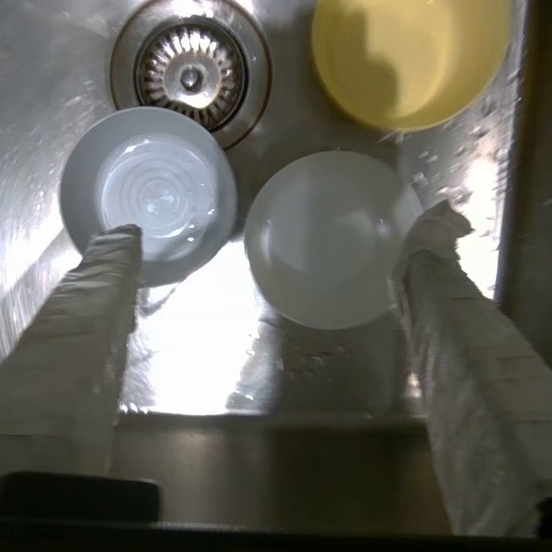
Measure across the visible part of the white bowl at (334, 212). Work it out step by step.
True size: about 13.4 cm
Opposite edges: (300, 324), (353, 152)
Size in the image = sqrt((353 - 300)^2 + (324 - 152)^2) = 180 px
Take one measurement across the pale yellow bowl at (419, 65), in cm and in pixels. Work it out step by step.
True size: about 12.1 cm
Opposite edges: (316, 65), (501, 65)
Size in the image = 501 - 316 = 185 px
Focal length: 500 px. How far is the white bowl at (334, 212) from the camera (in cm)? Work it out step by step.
Depth = focal length * true size / size in the image = 500 * 13.4 / 180 = 37.2 cm
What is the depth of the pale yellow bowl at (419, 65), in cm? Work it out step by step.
Depth = focal length * true size / size in the image = 500 * 12.1 / 185 = 32.7 cm
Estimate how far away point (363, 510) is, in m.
0.327
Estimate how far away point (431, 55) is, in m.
0.346
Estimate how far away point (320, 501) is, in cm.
33.4
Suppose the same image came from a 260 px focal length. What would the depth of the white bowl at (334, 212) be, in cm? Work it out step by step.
Depth = focal length * true size / size in the image = 260 * 13.4 / 180 = 19.4 cm
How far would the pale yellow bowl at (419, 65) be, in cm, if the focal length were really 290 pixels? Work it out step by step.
Depth = focal length * true size / size in the image = 290 * 12.1 / 185 = 19.0 cm
